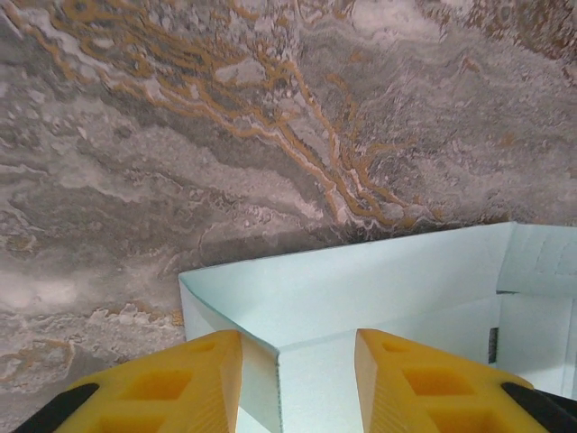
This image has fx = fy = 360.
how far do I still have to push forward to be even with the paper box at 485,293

2.7 in

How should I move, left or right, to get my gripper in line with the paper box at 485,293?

right

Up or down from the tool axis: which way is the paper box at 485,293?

down

